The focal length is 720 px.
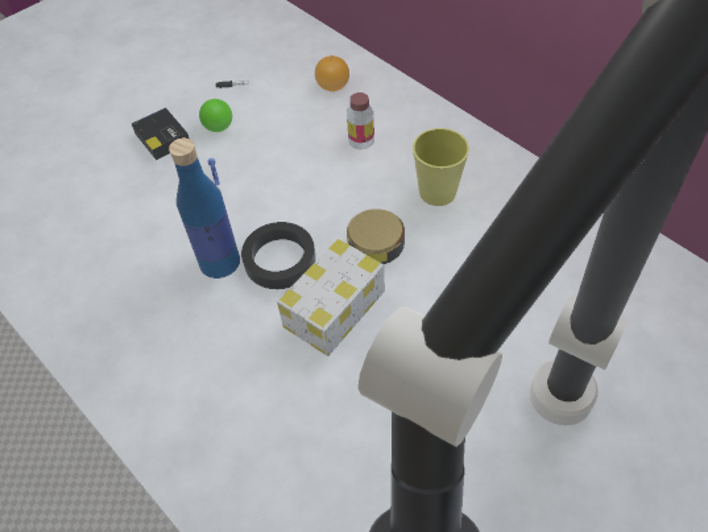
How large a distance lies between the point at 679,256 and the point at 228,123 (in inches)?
29.07

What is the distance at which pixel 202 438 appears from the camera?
893 millimetres

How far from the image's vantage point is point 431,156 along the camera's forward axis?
43.26 inches

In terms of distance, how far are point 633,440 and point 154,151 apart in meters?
0.835

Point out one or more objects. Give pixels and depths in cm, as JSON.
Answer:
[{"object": "bottle", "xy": [203, 214], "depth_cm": 92.9}, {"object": "cup", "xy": [439, 152], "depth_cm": 109.5}, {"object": "box", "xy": [158, 132], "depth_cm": 119.0}]

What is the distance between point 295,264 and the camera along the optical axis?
1017mm

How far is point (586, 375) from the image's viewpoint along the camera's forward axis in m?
0.807

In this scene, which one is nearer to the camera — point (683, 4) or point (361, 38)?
point (683, 4)

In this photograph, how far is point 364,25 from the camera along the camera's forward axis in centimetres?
166.4

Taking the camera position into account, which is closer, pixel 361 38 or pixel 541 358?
pixel 541 358

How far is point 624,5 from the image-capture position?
112.2 centimetres

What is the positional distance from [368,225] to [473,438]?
1.125 ft

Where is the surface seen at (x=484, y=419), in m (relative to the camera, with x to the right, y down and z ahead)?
(0.164, 0.192, 0.890)

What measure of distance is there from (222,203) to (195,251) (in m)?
0.093

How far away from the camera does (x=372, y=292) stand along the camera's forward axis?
97.3 cm

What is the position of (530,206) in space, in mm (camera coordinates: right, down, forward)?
(95, -32, 382)

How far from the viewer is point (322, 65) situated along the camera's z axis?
1.233 meters

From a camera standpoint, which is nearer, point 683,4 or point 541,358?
point 683,4
